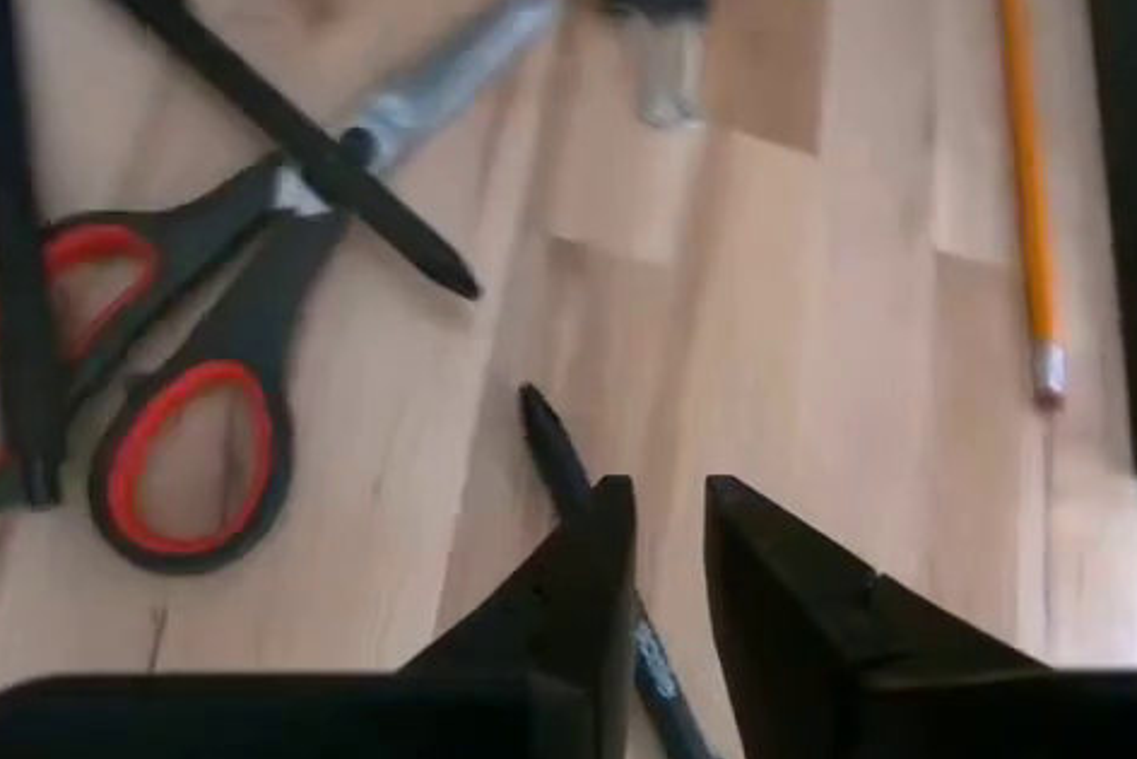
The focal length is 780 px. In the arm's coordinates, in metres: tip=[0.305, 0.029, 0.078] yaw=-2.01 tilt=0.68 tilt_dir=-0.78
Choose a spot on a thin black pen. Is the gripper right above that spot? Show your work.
Thin black pen: at (572, 471)
Where the gripper would land: (555, 540)
Offset right in the picture ≈ 0.003 m
Offset up in the picture ≈ 0.017 m
Picture right, in the arm's axes = (cos(yaw), sin(yaw)) = (cos(-2.01), sin(-2.01)) = (-0.425, -0.905)
Picture up, in the arm's axes = (-sin(yaw), cos(yaw)) = (0.905, -0.425)
Move = offset right * picture right + offset up * picture up = 0.003 * (-0.425, -0.905) + 0.017 * (0.905, -0.425) = (0.014, -0.010) m
New position = tip + move = (0.305, 0.029) + (0.014, -0.010) = (0.319, 0.019) m
Length of the move = sqrt(0.014^2 + (-0.010)^2) = 0.017 m
Lined up (within 0.02 m)? 0.017 < 0.02, so yes
